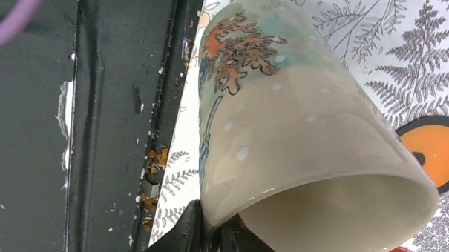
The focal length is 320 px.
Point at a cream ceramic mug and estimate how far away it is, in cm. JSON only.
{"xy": [309, 169], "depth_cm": 10.3}
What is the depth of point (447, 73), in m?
0.246
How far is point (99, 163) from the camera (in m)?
0.264
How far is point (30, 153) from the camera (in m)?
0.254
